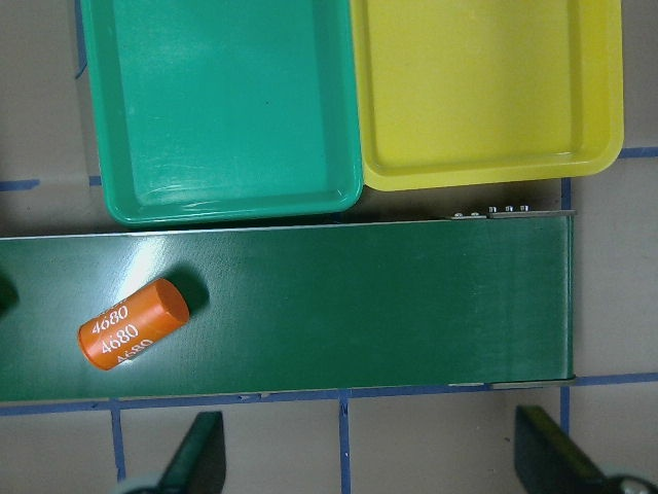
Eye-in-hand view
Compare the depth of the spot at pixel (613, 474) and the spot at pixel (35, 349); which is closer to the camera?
The spot at pixel (35, 349)
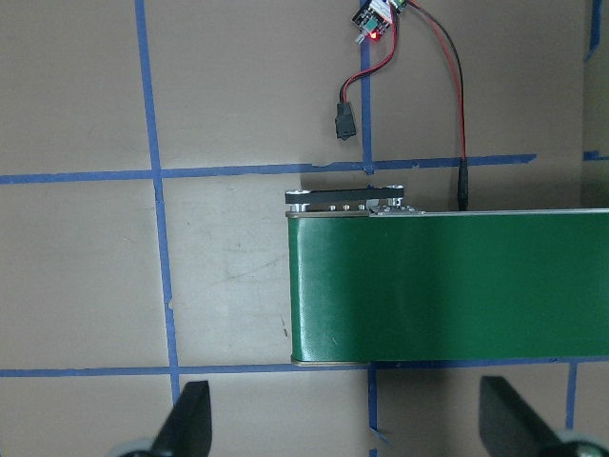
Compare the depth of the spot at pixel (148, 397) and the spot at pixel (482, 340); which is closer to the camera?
The spot at pixel (482, 340)
